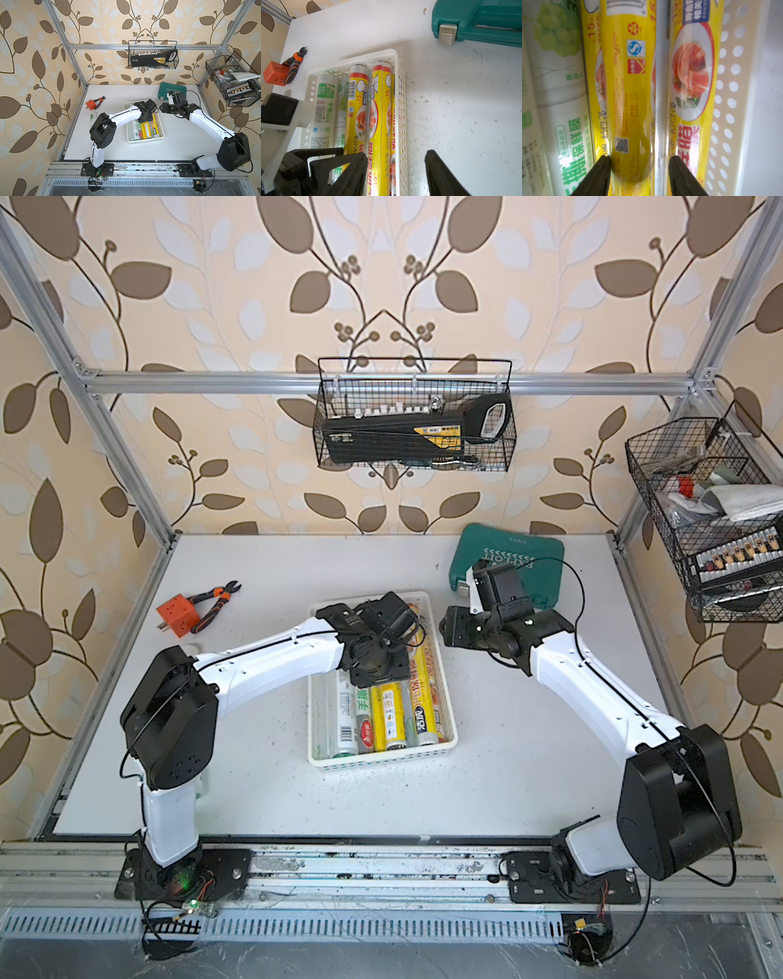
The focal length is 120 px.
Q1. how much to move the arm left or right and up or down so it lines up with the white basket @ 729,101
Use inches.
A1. 3.5 in to the right and 1.1 in up, roughly.

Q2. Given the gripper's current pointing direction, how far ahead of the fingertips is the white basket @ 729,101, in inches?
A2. That'd be 1.6 in.

